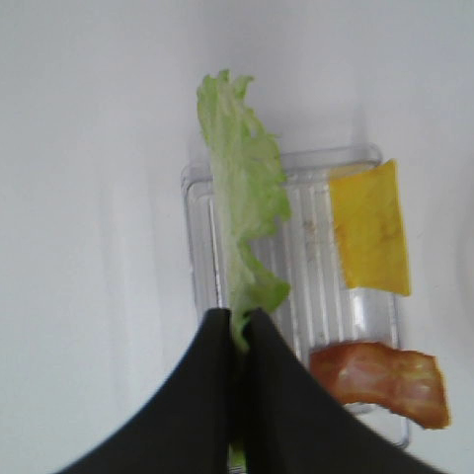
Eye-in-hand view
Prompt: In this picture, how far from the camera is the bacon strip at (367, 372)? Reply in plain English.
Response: 14.0 inches from the camera.

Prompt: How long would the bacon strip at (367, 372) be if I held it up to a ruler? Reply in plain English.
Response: around 3.9 inches

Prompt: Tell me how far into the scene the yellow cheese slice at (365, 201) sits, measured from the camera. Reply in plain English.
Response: Close to 13.0 inches.

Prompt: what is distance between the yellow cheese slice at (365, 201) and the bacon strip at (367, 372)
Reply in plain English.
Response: It comes to 4.9 inches.

